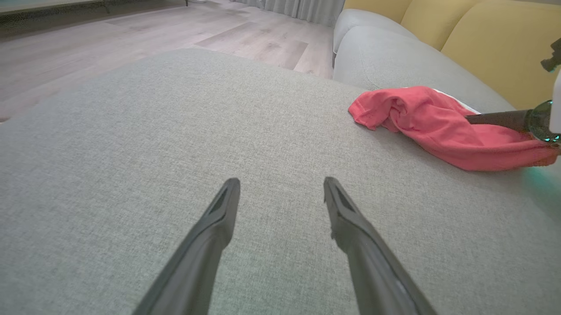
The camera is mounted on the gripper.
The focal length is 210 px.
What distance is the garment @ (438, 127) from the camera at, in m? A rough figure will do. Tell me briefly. The garment @ (438, 127) lies at roughly 0.23m from the camera.
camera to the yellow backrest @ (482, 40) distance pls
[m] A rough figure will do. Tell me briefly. The estimated depth of the yellow backrest @ (482, 40) from the camera is 0.98m.
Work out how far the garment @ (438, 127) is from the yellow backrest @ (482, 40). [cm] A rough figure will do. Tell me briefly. Taking depth into account, the garment @ (438, 127) and the yellow backrest @ (482, 40) are 124cm apart.
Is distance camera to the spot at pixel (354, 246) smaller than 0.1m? Yes.
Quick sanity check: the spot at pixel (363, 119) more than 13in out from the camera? No.
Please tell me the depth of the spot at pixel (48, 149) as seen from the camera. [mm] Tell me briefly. From the viewpoint of this photo, the spot at pixel (48, 149) is 177mm away.
